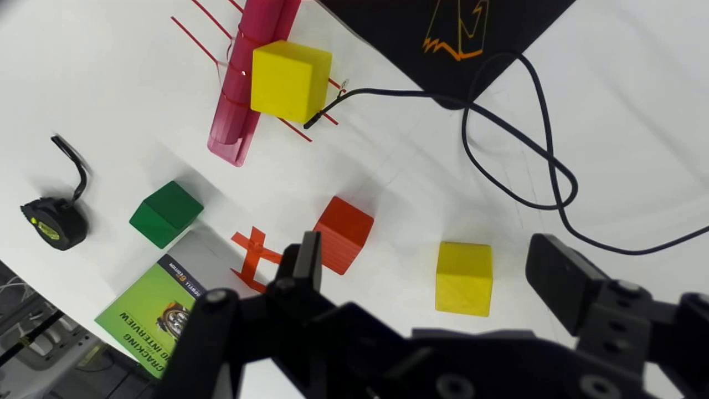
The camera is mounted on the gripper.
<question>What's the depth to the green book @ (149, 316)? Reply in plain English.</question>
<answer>Seen from the camera, the green book @ (149, 316) lies at a depth of 59.4 centimeters.</answer>
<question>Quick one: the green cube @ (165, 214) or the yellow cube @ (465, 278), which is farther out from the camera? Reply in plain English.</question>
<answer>Ranking the yellow cube @ (465, 278) and the green cube @ (165, 214) by depth, the farther comes out as the green cube.</answer>
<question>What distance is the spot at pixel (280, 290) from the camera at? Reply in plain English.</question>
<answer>Measured from the camera, the spot at pixel (280, 290) is 11.3 centimeters away.</answer>
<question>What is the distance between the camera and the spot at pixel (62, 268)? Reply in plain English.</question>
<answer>In this image, the depth of the spot at pixel (62, 268) is roughly 71.3 centimeters.</answer>
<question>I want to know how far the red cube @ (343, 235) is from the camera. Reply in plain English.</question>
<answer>The distance from the camera to the red cube @ (343, 235) is 39.1 centimeters.</answer>
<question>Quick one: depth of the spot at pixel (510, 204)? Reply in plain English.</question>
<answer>In this image, the depth of the spot at pixel (510, 204) is roughly 37.4 centimeters.</answer>
